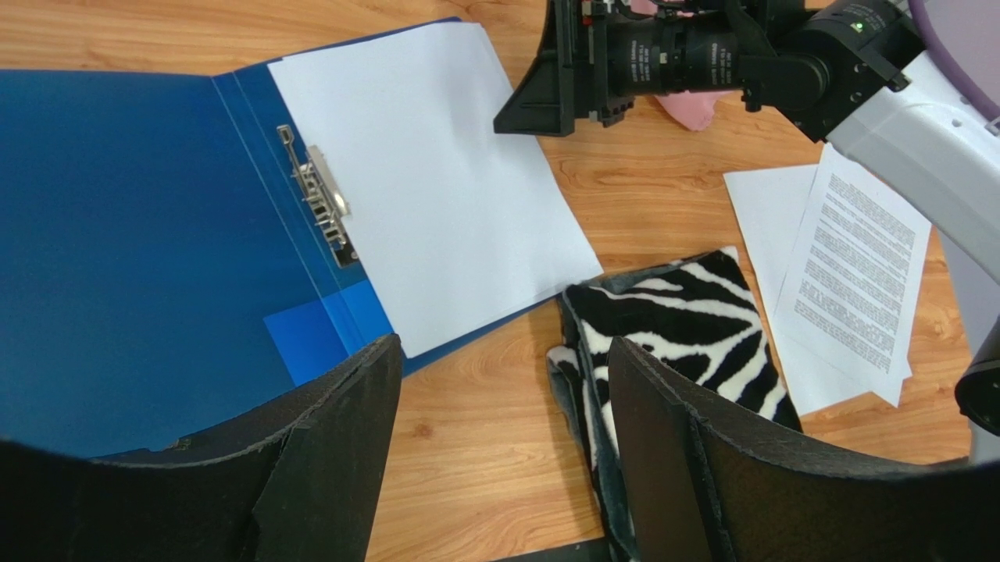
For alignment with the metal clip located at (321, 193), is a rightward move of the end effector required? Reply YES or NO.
NO

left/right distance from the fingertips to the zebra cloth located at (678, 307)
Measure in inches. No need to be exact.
right: 7in

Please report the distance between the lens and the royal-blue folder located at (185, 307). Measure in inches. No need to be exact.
16in

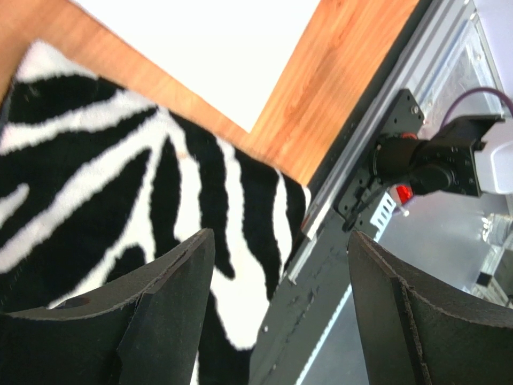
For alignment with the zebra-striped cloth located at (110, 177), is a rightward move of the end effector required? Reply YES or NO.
NO

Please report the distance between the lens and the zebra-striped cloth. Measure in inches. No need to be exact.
9in

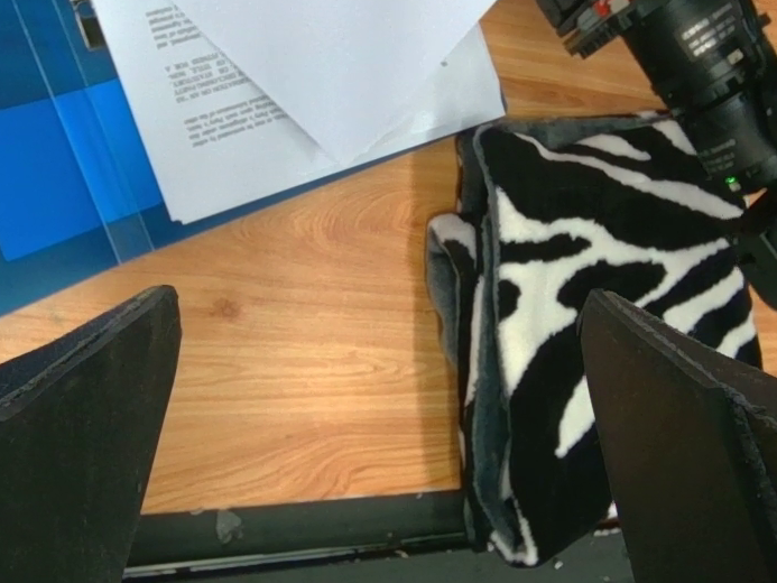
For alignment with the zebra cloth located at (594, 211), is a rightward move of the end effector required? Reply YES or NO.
YES

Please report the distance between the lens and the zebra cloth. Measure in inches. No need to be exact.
17in

